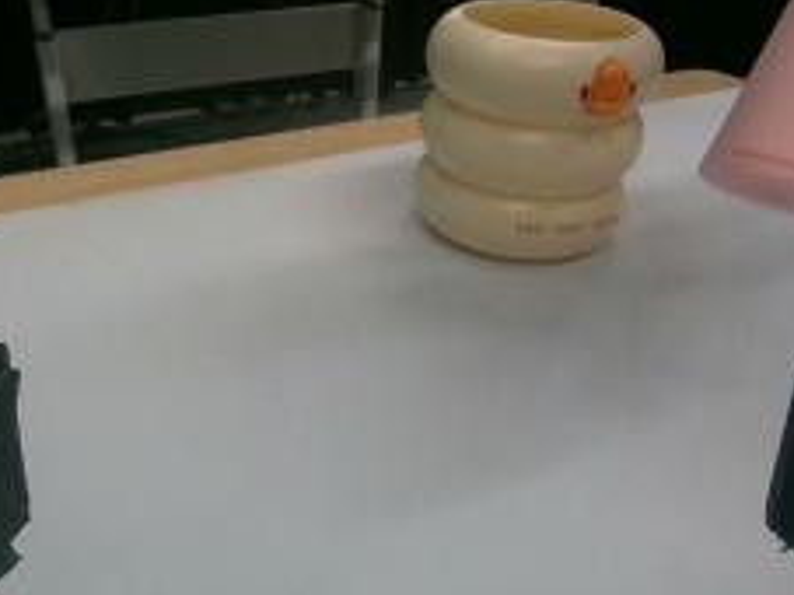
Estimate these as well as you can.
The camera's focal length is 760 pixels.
(1) depth from camera for the pink handle
In meters, please. Digits only.
Solution: 0.183
(2) Is the cup at column 543, row 64's width bigger than 0.05 m? Answer yes or no.
Solution: yes
(3) Depth reading at the cup at column 543, row 64 (meters)? Digits only.
Solution: 0.298
